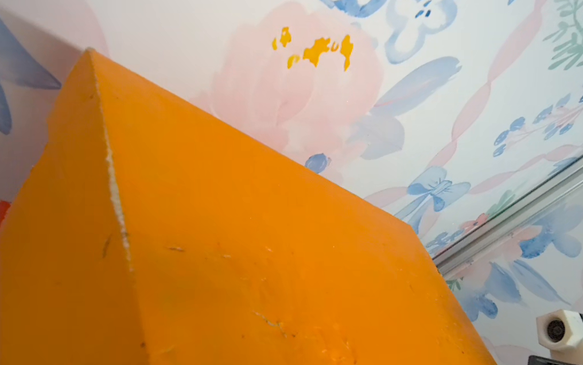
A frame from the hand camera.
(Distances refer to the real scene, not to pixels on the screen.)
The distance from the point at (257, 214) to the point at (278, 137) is 174 millimetres.
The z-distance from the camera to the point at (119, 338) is 100 millimetres.
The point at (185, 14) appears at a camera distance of 241 millimetres.
